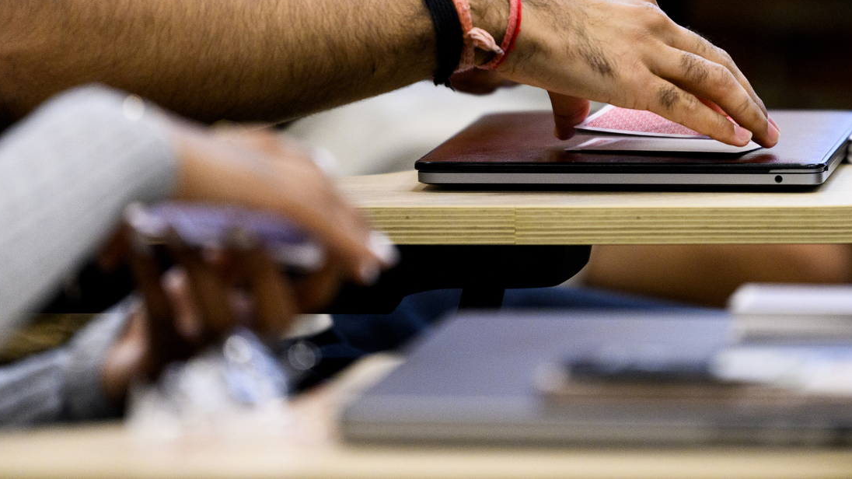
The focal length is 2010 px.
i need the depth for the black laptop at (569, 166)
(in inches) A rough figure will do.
Approximately 40 inches.

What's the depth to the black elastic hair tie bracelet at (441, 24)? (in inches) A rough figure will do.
Approximately 42 inches.

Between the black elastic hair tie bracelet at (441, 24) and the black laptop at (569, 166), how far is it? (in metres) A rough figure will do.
Approximately 0.11 metres.

